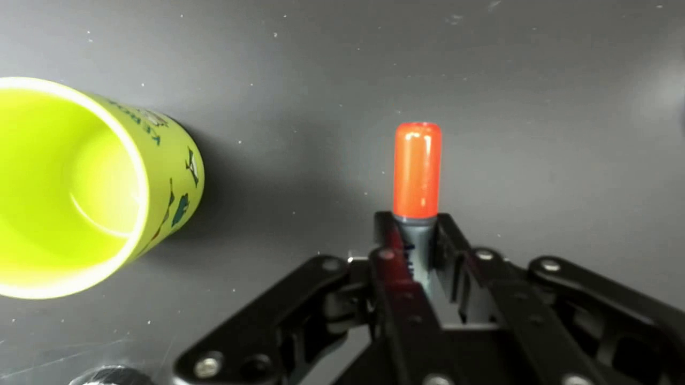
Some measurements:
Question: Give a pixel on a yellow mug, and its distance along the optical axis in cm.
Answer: column 173, row 166, 19 centimetres

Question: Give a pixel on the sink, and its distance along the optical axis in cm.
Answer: No sink in this image

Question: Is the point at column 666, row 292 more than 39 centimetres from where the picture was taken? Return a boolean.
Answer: False

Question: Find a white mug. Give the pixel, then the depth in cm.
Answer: No white mug visible

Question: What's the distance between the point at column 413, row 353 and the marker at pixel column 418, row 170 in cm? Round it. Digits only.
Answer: 9

